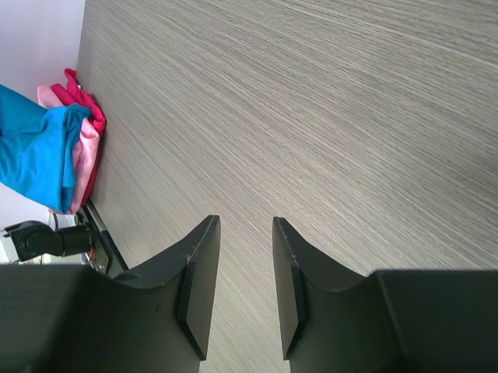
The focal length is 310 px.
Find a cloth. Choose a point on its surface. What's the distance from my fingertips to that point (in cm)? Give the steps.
Where the fingertips would meet: at (244, 222), depth ~ 14.9 cm
Cloth: at (39, 137), depth ~ 57.6 cm
Forward = object depth - fingertip depth = 57.6 - 14.9 = 42.7 cm
Right of the fingertips ~ -40.0 cm
Down from the fingertips ~ -11.0 cm
Distance = sqrt(forward**2 + right**2 + down**2) = sqrt(42.7**2 + (-40.0)**2 + (-11.0)**2) = 59.5 cm
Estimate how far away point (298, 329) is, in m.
0.069
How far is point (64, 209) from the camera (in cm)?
60.8
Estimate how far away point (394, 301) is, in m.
0.033
